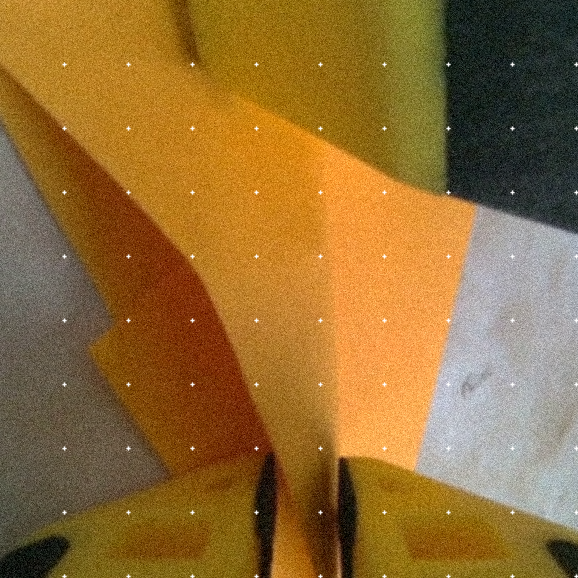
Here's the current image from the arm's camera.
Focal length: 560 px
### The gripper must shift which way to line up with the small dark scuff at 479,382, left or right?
right

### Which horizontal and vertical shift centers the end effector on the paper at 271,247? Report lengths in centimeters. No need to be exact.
left by 1 cm / up by 4 cm

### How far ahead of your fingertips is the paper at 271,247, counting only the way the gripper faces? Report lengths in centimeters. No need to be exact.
1 cm

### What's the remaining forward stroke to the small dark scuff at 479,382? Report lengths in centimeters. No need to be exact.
5 cm

